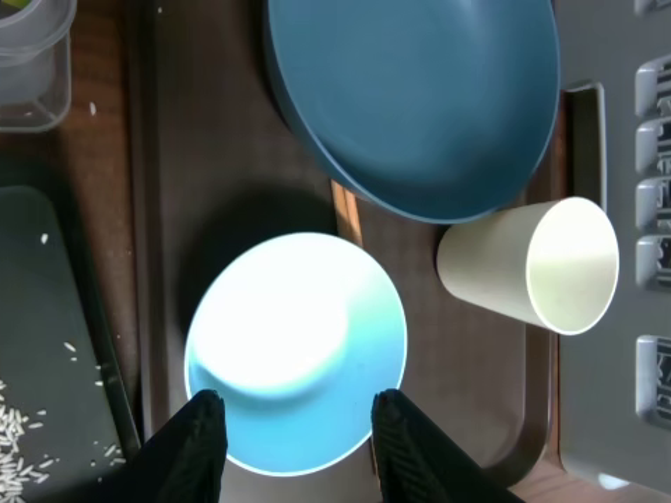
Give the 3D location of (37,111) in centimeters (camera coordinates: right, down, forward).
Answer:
(-13.9, -6.6, 19.9)

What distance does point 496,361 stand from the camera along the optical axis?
1.165ft

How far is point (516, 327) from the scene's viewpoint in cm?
36.4

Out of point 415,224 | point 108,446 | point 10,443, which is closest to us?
point 10,443

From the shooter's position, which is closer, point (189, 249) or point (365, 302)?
point (189, 249)

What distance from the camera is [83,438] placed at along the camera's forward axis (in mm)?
217

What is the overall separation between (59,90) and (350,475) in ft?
0.914

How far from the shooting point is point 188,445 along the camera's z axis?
0.220ft

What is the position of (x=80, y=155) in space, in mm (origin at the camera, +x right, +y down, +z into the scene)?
(-125, -47, 211)

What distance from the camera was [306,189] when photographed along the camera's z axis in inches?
10.70

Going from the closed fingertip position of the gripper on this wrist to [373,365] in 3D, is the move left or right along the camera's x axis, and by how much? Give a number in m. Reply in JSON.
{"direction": "right", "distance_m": 0.031}

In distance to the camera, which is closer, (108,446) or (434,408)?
(108,446)

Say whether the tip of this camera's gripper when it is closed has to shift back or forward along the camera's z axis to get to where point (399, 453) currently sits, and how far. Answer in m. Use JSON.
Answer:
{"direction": "back", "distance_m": 0.019}

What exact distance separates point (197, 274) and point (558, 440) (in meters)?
0.339

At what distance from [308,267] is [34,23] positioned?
17.6 centimetres

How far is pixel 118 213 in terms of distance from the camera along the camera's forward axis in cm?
22.1

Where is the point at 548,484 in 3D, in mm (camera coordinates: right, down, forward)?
(176, 194, 391)

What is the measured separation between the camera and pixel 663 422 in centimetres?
33.6

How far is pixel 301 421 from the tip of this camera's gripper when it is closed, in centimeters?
16.7

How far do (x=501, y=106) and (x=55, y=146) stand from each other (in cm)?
27.1

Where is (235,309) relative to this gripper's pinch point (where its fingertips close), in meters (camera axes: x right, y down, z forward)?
(-0.045, -0.002, 0.150)

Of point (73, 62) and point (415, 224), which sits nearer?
point (73, 62)

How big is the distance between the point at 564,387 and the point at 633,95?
9.02 inches

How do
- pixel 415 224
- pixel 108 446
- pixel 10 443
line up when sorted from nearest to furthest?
1. pixel 10 443
2. pixel 108 446
3. pixel 415 224

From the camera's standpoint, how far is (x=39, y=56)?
19.6 centimetres

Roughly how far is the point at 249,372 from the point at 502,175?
0.637ft

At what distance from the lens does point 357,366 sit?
26.6cm
